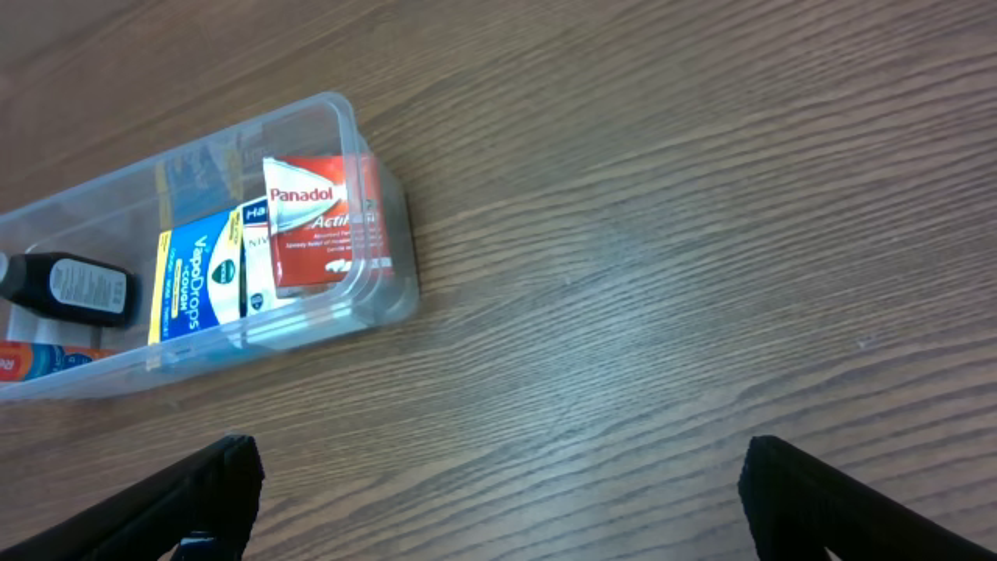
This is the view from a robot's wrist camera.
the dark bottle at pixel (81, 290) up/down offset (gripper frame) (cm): down 9.9
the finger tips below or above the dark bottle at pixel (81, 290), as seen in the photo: below
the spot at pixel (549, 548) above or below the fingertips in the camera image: below
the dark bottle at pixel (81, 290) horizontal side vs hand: left
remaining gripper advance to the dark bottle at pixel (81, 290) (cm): 27.5
